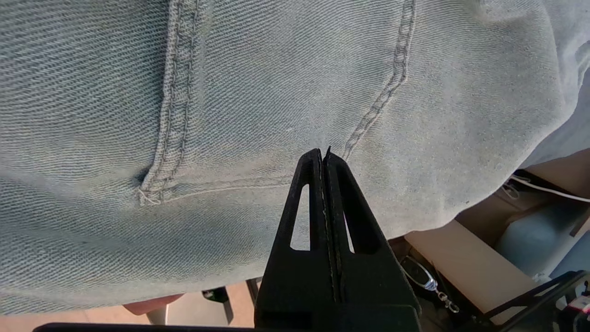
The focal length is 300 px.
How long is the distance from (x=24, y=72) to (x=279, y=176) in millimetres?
109

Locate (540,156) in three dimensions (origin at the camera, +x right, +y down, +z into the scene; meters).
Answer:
(0.325, -0.017, 0.402)

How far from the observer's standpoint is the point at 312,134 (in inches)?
6.16

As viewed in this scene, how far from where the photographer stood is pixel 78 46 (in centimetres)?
8.2

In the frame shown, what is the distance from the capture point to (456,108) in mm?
204

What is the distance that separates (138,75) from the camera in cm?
9.4

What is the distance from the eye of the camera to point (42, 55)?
7.8cm

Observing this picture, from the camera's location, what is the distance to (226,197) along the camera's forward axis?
162 mm

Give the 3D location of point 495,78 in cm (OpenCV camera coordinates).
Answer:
(12.9, -5.9, 19.6)

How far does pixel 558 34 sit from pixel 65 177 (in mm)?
301

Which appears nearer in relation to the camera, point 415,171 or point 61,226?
point 61,226

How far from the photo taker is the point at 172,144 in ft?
0.353

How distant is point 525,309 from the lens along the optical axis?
408 mm

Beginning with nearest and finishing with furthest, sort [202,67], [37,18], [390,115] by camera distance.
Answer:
1. [37,18]
2. [202,67]
3. [390,115]

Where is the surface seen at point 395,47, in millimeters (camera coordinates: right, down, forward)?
(53, -65, 162)

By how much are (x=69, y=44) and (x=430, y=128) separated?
196 mm

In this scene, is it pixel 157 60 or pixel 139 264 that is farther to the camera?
pixel 139 264

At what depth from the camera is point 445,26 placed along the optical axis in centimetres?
17.0

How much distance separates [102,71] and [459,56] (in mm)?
186

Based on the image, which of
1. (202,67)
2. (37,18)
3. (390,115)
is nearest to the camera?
(37,18)

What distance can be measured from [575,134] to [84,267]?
54.9 centimetres

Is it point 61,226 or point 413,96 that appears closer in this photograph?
point 61,226
